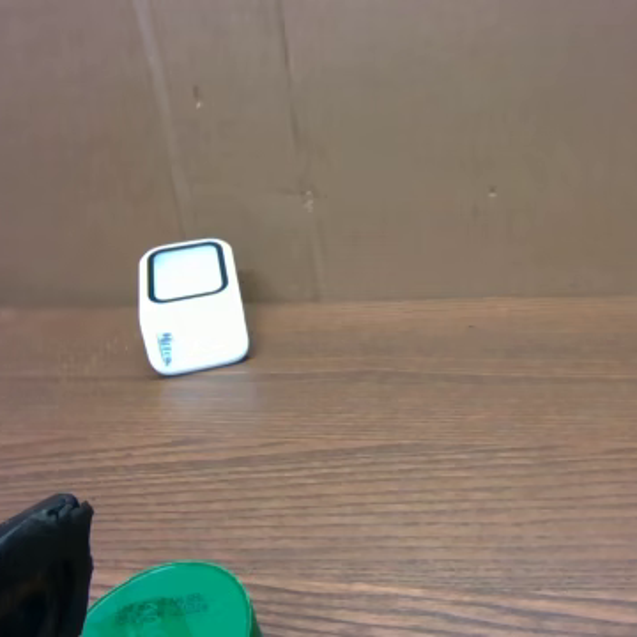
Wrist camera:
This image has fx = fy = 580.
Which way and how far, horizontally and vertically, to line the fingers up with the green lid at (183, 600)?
Adjust 7.7 centimetres to the left and 10.9 centimetres down.
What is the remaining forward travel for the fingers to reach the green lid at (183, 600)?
The green lid at (183, 600): 7.3 centimetres.
